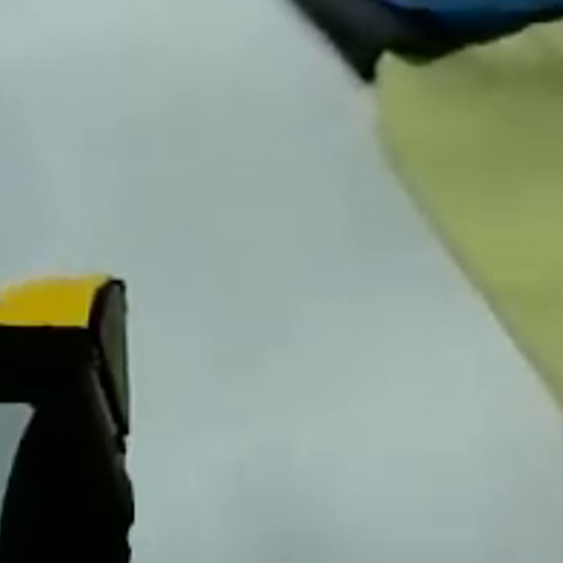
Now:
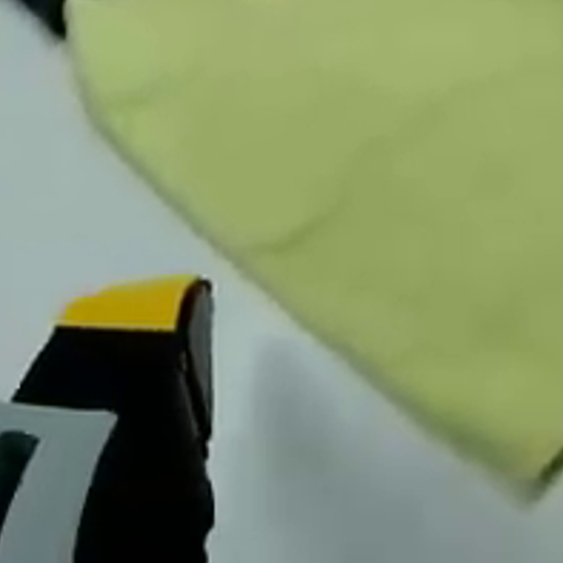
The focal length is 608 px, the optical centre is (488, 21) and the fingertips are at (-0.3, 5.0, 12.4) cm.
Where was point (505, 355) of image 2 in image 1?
out of view
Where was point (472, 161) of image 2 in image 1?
out of view
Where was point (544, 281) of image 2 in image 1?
out of view
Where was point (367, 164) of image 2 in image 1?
out of view
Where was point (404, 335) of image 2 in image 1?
out of view
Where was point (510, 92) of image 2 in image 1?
out of view
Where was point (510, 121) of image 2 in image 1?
out of view
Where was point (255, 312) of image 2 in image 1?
[489, 334]
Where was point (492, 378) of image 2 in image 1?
out of view
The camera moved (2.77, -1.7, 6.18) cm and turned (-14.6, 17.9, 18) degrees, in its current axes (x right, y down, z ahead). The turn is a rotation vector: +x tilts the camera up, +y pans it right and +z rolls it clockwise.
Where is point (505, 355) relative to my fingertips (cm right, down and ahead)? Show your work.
In image 1: out of view, so can't triangulate
Depth ≈ 13.5 cm
Right of the camera ≈ 0.4 cm
Down from the camera ≈ 8.3 cm
Offset = (right, down, depth) - fingertips = (0.4, 8.3, 13.5) - (-0.3, 5.0, 12.4) = (0.7, 3.3, 1.1) cm
If I closed now, would that point be between the fingertips? no
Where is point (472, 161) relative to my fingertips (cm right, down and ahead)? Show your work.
In image 1: out of view, so can't triangulate
Depth ≈ 17.7 cm
Right of the camera = (x - centre x) * depth / focal length = (472 - 488) * 17.7 / 608 = -0.5 cm
Down from the camera = (y - centre y) * depth / focal length = (161 - 21) * 17.7 / 608 = 4.1 cm
Offset = (right, down, depth) - fingertips = (-0.5, 4.1, 17.7) - (-0.3, 5.0, 12.4) = (-0.2, -0.9, 5.3) cm
If I closed now, would that point be between the fingertips? no
